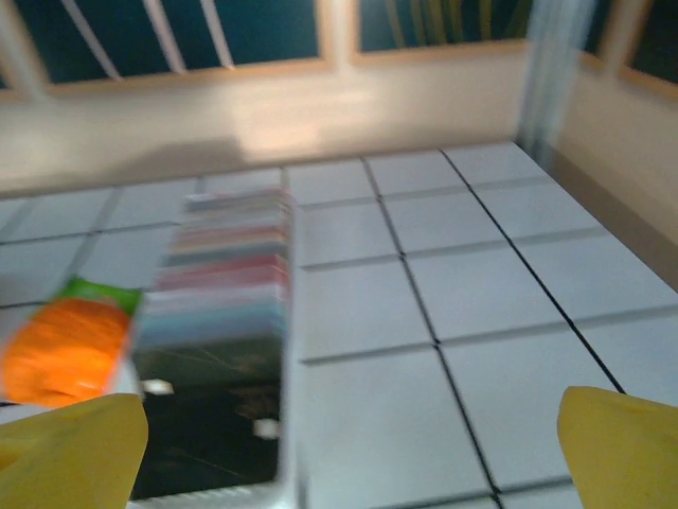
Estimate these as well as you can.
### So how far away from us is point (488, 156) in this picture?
about 509 mm

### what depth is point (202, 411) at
about 238 mm

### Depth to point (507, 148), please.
about 522 mm

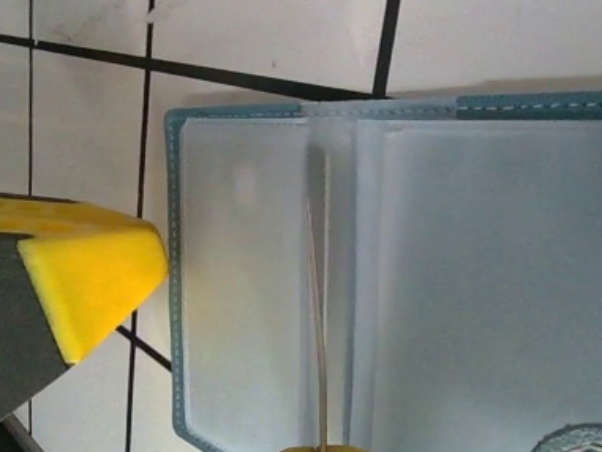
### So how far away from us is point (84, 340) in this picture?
about 158 mm

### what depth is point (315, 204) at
about 146 mm

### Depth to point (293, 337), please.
about 154 mm

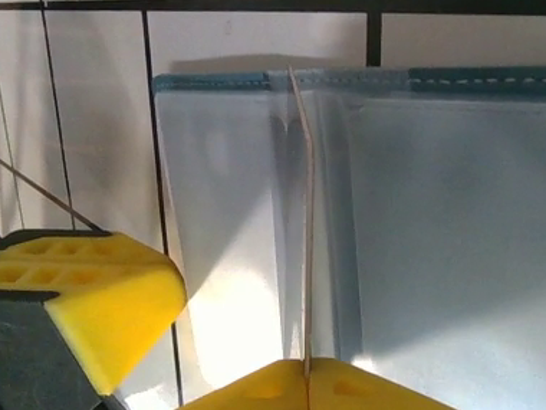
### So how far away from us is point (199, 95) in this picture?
about 153 mm

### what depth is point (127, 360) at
about 174 mm

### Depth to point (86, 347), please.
about 166 mm

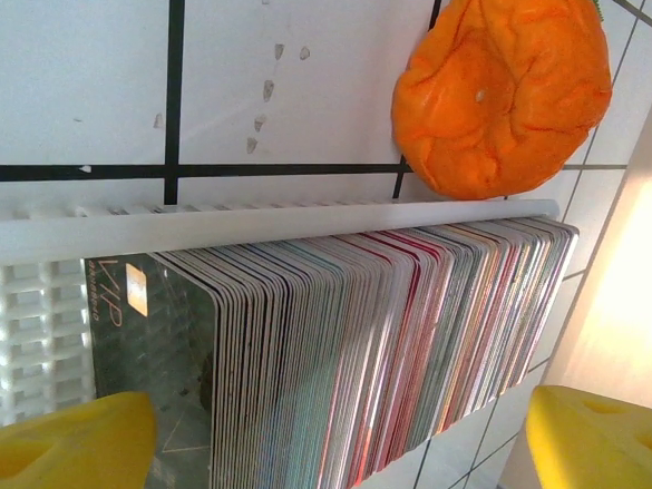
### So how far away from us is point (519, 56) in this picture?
about 129 mm

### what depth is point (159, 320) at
about 94 mm

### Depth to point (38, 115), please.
about 100 mm

